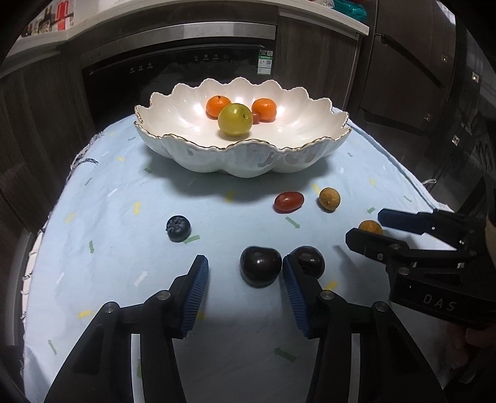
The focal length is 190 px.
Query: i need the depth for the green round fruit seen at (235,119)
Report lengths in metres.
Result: Roughly 0.225 metres.
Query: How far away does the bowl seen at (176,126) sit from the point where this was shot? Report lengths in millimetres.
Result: Roughly 257 millimetres.
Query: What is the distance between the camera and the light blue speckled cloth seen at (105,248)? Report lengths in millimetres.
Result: Roughly 135 millimetres.
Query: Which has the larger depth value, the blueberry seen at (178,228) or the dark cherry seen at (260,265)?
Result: The blueberry.
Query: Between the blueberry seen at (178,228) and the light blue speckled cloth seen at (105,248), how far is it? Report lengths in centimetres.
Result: Roughly 7.5 centimetres.
